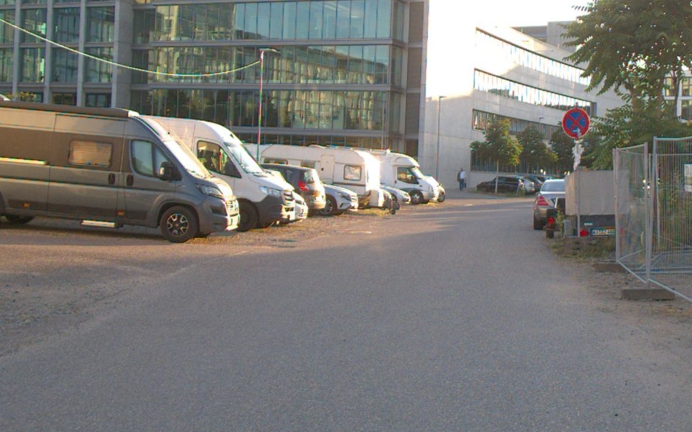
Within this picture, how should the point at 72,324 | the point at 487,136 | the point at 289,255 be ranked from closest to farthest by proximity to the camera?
the point at 72,324 < the point at 289,255 < the point at 487,136

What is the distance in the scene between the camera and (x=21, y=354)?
8.28 metres

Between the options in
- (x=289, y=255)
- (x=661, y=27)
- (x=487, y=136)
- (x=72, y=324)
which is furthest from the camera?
(x=487, y=136)

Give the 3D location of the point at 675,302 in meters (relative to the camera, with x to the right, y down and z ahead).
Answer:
(4.10, 1.04, 11.82)

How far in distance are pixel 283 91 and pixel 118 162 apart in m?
60.5

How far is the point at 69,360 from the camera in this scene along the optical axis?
8165 mm

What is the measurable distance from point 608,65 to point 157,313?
12.6m

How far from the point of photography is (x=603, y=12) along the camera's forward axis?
20335 mm

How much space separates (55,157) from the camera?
20562 millimetres

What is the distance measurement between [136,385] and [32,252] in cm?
870

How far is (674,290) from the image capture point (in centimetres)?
1234

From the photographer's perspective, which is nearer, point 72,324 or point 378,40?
point 72,324

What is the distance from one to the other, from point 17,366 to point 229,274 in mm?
6375

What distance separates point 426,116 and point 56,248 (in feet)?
195

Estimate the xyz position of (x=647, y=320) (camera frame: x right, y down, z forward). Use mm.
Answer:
(3259, 1087, 10322)

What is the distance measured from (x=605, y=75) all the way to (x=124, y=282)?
11709mm

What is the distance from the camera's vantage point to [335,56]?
3066 inches

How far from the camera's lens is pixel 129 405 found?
651 centimetres

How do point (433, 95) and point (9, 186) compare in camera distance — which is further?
point (433, 95)

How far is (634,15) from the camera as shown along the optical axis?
779 inches

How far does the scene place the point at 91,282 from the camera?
1289 cm

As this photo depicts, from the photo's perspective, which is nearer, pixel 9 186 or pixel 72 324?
pixel 72 324

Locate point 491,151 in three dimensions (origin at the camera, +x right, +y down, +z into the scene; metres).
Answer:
(11.12, -4.73, 73.84)
